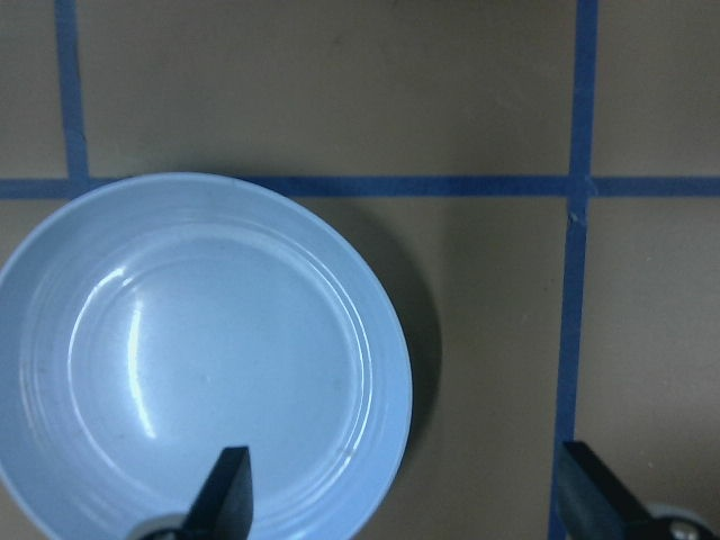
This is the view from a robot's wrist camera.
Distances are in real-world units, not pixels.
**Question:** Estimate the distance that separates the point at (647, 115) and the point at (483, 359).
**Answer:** Approximately 137 millimeters.

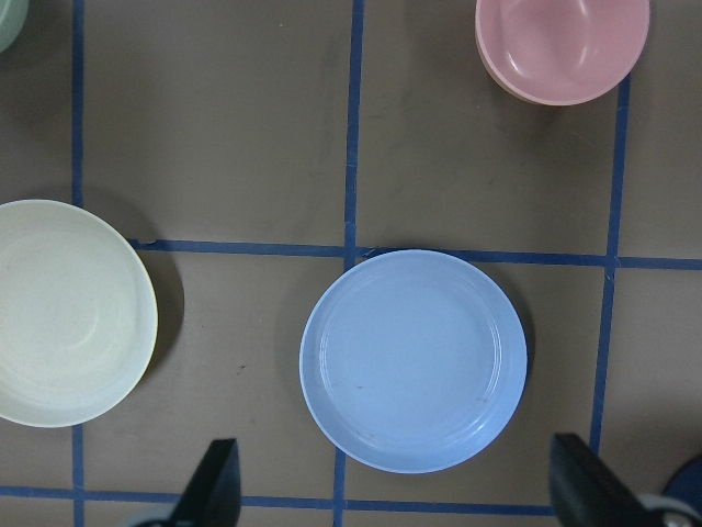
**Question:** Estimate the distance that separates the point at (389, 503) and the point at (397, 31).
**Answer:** Approximately 431 millimeters.

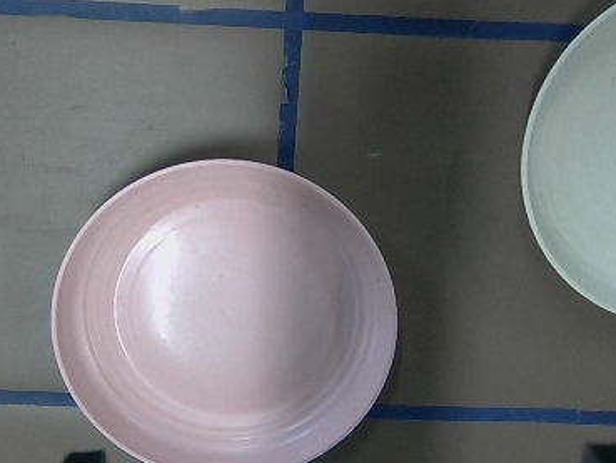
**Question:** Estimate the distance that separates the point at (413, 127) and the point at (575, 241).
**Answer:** Approximately 119 millimeters.

